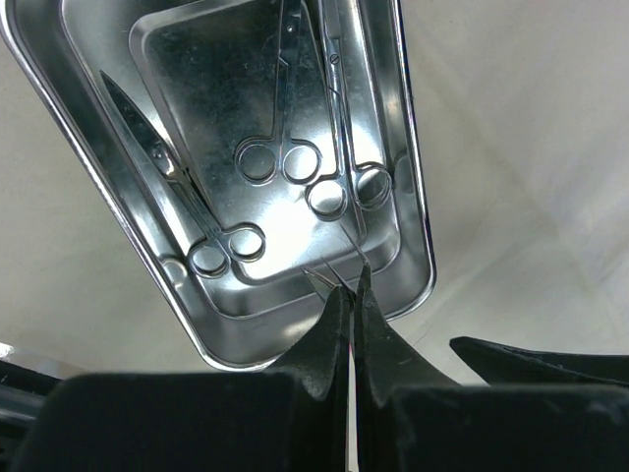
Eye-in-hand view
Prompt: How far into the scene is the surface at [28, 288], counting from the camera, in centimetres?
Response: Around 27.3 cm.

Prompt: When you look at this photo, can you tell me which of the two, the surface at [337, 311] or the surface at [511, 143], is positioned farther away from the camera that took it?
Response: I'd go with the surface at [511, 143].

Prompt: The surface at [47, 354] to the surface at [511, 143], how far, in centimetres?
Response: Looks like 35.0 cm.

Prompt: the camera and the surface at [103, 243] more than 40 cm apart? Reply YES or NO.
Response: NO

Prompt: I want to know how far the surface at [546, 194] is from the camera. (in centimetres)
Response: 31.9 cm, roughly.

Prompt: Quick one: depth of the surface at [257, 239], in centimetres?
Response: The camera is 28.8 cm from the surface at [257, 239].

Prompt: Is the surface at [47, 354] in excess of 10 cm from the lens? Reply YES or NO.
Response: YES

